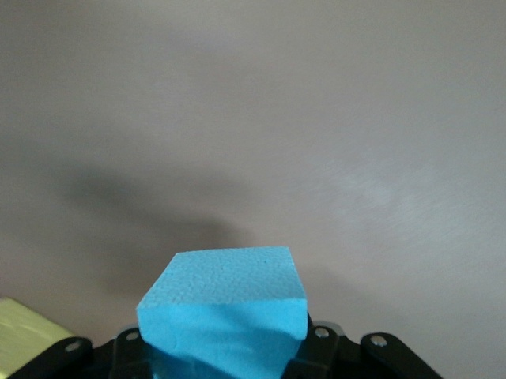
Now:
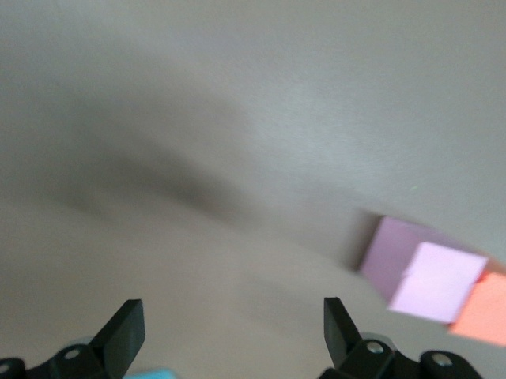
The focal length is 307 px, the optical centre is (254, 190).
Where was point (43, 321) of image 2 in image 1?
out of view
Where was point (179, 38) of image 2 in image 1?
[479, 133]
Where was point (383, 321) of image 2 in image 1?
out of view
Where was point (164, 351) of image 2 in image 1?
out of view
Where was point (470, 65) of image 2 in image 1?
out of view
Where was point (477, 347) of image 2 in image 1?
out of view
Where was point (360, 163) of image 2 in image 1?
out of view
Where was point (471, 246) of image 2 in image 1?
out of view
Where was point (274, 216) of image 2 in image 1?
out of view
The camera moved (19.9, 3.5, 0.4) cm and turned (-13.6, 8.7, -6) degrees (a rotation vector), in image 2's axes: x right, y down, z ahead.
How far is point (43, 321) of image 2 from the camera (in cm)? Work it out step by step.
In image 1: out of view, so can't triangulate
Estimated depth ≈ 27.9 cm
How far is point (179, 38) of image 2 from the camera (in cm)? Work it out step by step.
In image 1: (479, 133)
Lens distortion: small
Corrected for the turn = (479, 133) rotated by (13.6, -8.7, 6) degrees = (433, 84)
Disparity in x = 433 - 179 = 254 px
Pixels from centre = 433 - 254 = 179 px
Depth = (focal length × move right - pixels from centre × move ahead) / disparity = (307 × 19.9 - 179 × 0.4) / 254 = (6109.3 - 71.6) / 254 = 6037.7 / 254 = 23.8 cm
